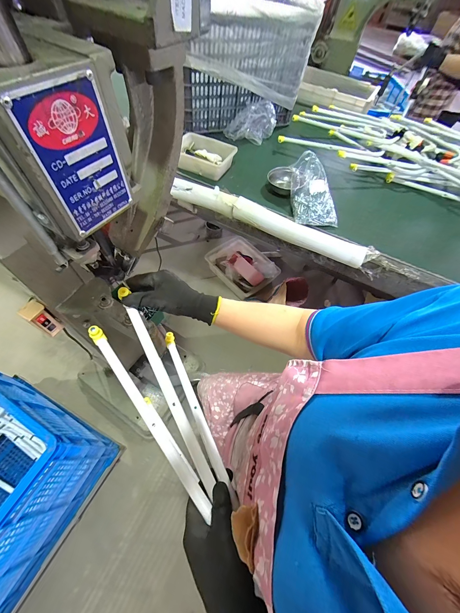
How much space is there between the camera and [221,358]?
1.694 meters

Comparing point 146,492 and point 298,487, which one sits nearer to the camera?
point 298,487

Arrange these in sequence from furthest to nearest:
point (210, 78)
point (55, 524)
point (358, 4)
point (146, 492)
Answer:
point (358, 4) > point (146, 492) > point (210, 78) > point (55, 524)

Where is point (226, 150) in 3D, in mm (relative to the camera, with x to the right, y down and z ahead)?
(-13, -658, 1012)

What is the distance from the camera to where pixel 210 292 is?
1831mm

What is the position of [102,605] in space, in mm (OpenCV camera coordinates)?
(-478, 1125, 905)

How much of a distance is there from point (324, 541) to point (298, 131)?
1.754 meters

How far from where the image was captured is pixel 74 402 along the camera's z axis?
4.108 feet

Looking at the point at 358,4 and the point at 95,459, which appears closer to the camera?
the point at 95,459

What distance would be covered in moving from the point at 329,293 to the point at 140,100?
1856 millimetres

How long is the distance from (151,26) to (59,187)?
0.137 meters

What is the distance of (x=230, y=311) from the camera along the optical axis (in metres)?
0.398

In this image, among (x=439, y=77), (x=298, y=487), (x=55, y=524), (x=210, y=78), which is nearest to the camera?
(x=298, y=487)

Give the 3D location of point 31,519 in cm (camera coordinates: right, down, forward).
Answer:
(-58.8, 62.9, 71.1)

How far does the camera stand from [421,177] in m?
1.093

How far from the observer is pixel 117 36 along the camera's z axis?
0.195m

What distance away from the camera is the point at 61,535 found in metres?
0.983

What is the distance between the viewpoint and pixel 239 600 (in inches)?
9.48

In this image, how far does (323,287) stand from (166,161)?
1815mm

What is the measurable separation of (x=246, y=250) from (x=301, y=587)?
1.927 meters

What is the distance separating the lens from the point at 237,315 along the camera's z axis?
398 mm

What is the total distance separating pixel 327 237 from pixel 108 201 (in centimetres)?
78.0
